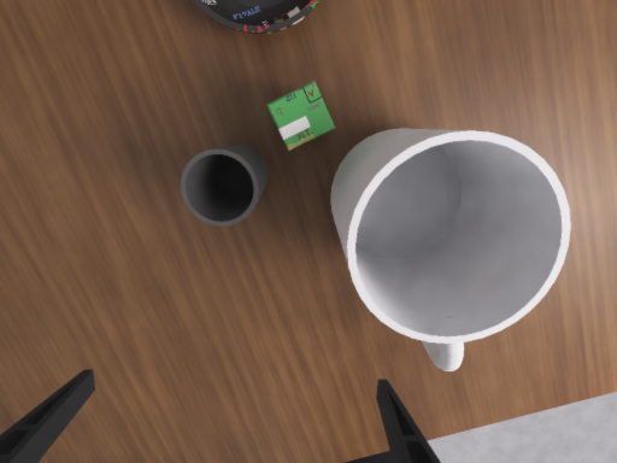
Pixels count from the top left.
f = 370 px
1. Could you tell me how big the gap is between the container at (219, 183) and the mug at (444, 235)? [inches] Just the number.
1.5
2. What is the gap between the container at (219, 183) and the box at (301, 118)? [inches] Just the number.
0.7
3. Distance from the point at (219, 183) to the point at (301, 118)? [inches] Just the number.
3.2
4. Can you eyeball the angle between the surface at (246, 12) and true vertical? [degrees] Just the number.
54
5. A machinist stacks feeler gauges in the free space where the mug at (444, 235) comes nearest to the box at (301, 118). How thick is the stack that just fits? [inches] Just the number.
0.8
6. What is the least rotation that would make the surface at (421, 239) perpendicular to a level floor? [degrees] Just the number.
90
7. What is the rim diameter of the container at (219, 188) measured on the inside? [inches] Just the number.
1.2
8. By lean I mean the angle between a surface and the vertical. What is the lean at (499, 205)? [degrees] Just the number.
0
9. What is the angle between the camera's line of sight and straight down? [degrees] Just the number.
16
